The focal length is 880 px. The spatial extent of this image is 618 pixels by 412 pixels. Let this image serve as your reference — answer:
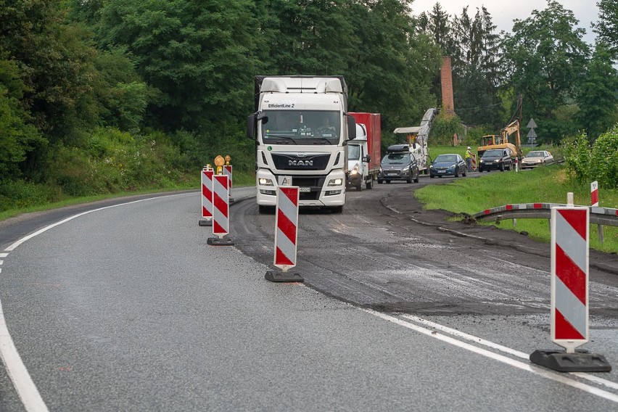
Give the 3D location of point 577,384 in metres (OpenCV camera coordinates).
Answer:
(1.89, 1.25, 6.17)

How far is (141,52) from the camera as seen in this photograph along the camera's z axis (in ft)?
167

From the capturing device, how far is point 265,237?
1750cm

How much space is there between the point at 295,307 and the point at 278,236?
2.58 meters

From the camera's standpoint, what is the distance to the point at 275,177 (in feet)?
74.7

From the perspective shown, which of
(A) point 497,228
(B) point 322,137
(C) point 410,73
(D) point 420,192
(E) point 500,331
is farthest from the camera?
(C) point 410,73

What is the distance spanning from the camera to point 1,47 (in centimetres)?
3112

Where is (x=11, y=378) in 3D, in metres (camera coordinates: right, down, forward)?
(-2.14, 1.25, 6.34)

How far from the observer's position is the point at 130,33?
5062cm

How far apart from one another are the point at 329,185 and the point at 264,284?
12035 millimetres

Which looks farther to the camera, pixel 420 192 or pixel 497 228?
pixel 420 192

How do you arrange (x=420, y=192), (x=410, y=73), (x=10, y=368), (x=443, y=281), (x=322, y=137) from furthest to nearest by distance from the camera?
(x=410, y=73) > (x=420, y=192) > (x=322, y=137) > (x=443, y=281) > (x=10, y=368)

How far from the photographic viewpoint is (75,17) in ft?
181

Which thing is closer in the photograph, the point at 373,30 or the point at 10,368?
the point at 10,368

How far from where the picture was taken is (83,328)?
828 cm

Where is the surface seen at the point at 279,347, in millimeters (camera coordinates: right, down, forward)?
(-248, 1192, 7418)

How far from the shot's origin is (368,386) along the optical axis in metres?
6.08

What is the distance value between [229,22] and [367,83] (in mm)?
21038

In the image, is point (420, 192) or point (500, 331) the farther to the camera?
point (420, 192)

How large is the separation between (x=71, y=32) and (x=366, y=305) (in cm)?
2820

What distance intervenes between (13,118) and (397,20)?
47.4 meters

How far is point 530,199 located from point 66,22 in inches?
1084

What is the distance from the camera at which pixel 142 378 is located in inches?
250
